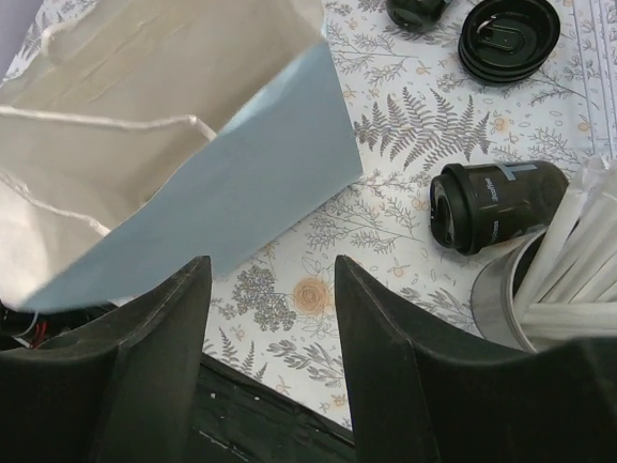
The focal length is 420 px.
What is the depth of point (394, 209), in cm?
46.1
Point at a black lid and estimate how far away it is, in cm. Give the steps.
Position in the image: (511, 31)
Endpoints: (470, 13), (544, 60)
Size in pixels = √((544 − 470)² + (60 − 13)²) = 88 px
Physical size ≈ 8.9 cm
Depth = focal length × physical size ÷ size in pixels = 420 × 8.9 ÷ 88 = 42.5 cm
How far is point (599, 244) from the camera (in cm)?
25.7
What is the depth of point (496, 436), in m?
0.05
